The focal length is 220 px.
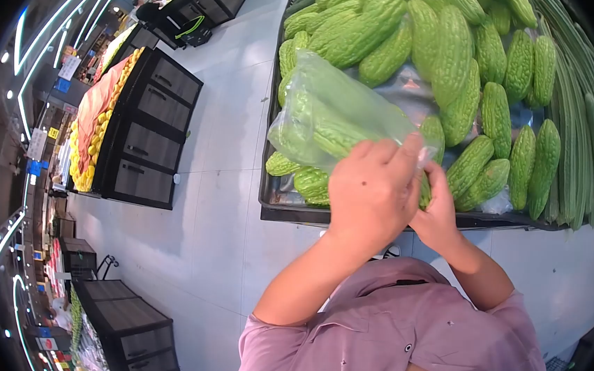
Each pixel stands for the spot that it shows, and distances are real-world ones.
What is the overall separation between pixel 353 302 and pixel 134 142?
2.026m

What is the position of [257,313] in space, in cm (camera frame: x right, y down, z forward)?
(-5.8, 18.6, 26.9)

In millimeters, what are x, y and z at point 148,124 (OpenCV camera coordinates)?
(-1414, -595, 1625)

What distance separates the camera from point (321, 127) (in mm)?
296

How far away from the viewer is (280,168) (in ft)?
1.601

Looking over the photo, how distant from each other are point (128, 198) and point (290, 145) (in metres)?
1.834

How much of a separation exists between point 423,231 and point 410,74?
0.335 meters

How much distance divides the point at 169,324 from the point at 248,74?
2.733 meters

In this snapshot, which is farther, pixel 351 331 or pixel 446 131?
pixel 446 131

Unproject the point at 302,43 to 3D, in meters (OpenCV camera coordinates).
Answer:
(0.014, -0.427, 0.541)

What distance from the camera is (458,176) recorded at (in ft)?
1.075

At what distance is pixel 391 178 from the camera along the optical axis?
0.158 meters

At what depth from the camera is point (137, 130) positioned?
150.8 centimetres

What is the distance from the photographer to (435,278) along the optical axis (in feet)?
1.035

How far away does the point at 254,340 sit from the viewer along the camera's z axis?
0.234m

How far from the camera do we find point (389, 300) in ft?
0.852

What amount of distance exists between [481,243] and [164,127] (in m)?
2.759

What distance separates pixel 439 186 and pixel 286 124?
0.906 ft

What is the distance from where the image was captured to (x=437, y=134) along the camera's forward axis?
32.9cm
